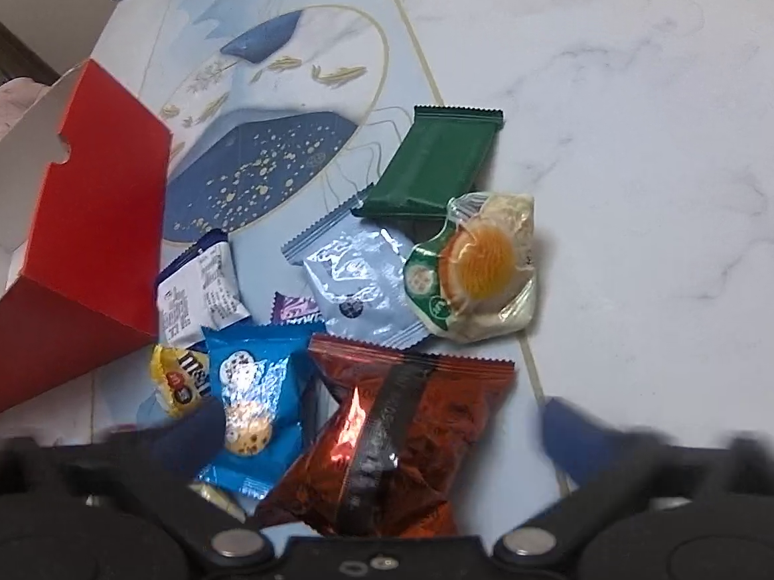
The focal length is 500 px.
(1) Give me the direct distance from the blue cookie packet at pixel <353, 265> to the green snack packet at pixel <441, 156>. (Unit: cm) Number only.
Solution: 7.1
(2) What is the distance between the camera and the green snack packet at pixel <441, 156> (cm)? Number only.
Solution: 24.2
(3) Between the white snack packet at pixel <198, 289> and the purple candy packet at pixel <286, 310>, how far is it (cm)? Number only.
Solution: 6.3
